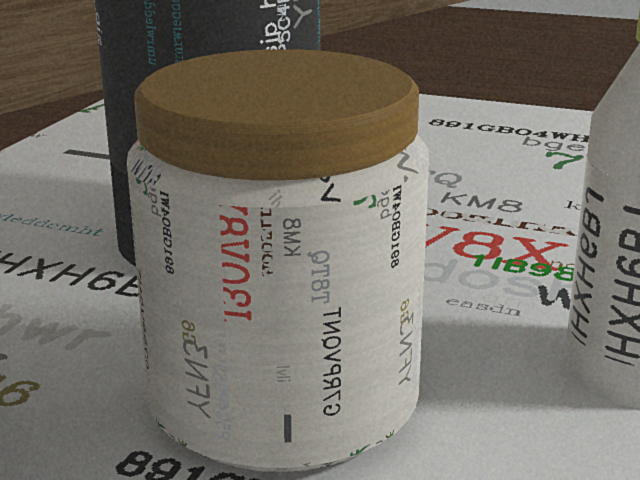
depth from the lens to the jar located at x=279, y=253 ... 10 inches.
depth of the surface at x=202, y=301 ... 11 inches.
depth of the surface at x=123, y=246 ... 17 inches.
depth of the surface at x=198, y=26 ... 14 inches.
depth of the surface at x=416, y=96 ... 11 inches.
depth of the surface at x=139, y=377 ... 13 inches.
